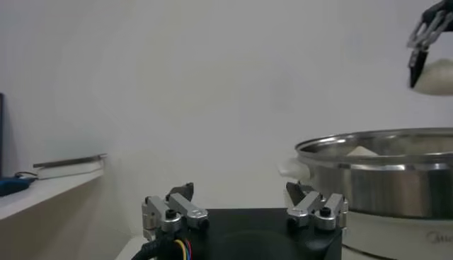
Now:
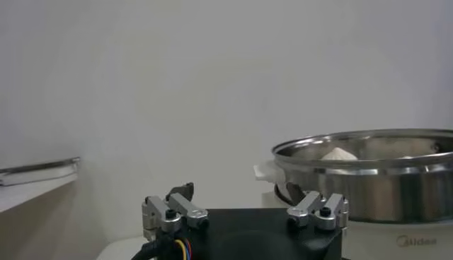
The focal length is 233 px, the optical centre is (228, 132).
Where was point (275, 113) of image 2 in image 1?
[295, 113]
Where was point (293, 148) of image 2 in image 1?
[316, 146]
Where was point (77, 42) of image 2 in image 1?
[106, 45]
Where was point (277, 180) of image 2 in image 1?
[301, 176]
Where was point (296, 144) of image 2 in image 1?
[318, 142]
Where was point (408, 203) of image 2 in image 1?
[437, 199]
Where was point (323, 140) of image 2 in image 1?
[346, 139]
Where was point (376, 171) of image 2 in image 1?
[403, 166]
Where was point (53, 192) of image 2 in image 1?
[82, 187]
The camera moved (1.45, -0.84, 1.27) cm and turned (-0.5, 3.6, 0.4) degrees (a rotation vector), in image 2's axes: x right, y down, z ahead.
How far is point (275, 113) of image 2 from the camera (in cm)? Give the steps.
Same point in image 1: (295, 113)
Lens distortion: small
Corrected for the turn = (295, 113) rotated by (0.5, -3.6, -0.4) degrees = (279, 111)
Shift in x = 279 - 275 = 4 px, too small to triangulate
Depth by eye ≈ 65.4 cm
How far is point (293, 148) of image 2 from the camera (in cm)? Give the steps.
Same point in image 1: (316, 146)
Lens distortion: small
Corrected for the turn = (316, 146) rotated by (0.5, -3.6, -0.4) degrees = (300, 143)
Shift in x = 300 - 293 = 7 px, too small to triangulate
Depth by eye ≈ 45.6 cm
